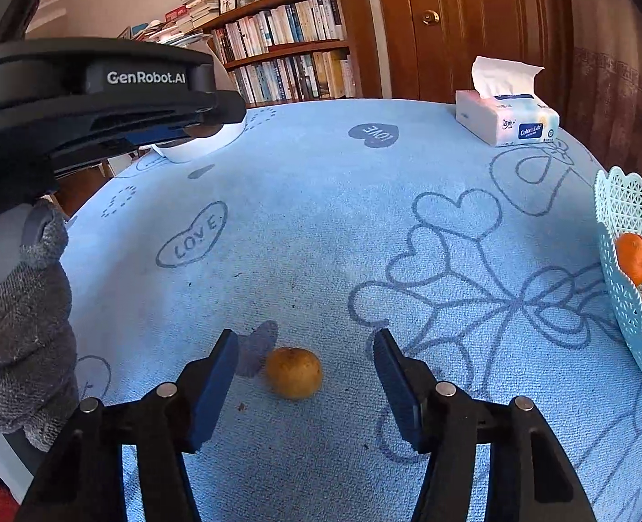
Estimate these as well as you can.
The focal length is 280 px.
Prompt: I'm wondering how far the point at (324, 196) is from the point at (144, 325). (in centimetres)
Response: Roughly 17.4 cm.

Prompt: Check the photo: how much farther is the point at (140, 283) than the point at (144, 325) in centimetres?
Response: Close to 2.9 cm.

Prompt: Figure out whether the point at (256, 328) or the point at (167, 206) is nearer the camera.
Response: The point at (256, 328) is closest.

